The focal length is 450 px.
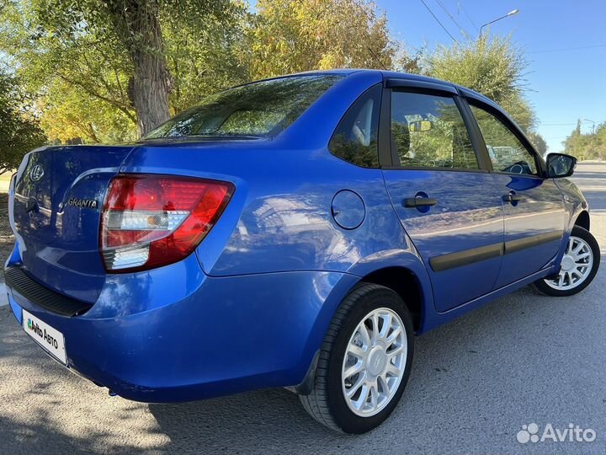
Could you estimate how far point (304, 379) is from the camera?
1959mm

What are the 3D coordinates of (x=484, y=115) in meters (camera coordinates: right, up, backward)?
(1.28, 0.79, -3.20)

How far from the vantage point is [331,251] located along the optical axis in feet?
6.23

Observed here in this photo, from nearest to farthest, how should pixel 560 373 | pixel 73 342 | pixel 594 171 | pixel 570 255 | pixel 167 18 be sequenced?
pixel 73 342, pixel 560 373, pixel 570 255, pixel 167 18, pixel 594 171

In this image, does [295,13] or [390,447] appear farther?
[295,13]

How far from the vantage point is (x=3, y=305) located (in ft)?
13.3

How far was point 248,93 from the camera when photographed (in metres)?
2.74

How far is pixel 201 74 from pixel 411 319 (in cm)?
1212

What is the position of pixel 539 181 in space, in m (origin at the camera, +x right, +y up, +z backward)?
(1.82, 0.35, -3.49)

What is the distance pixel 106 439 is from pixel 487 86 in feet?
68.0

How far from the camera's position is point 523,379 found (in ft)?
9.13

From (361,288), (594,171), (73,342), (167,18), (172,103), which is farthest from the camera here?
(594,171)

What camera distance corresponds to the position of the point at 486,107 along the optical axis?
3.25 meters

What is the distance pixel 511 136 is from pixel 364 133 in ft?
5.92

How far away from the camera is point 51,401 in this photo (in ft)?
8.48

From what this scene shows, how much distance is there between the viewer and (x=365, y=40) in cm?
1520

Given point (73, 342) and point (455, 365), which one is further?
point (455, 365)

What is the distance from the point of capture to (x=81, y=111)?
53.8ft

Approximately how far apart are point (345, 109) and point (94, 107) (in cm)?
1634

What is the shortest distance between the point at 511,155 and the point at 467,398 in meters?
1.85

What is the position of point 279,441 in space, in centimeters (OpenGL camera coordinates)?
(-11, -104, -220)

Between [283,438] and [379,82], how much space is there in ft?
6.24
